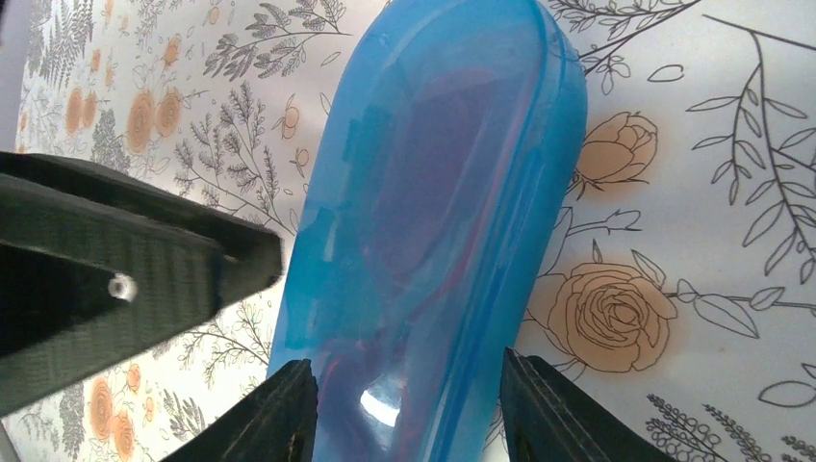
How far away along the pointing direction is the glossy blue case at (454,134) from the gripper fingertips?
5 cm
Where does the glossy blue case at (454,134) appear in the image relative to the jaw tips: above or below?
above
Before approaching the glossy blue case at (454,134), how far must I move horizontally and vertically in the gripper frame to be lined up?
right: 1 cm / up: 5 cm
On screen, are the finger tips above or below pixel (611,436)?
above
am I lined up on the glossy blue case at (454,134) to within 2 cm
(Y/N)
N
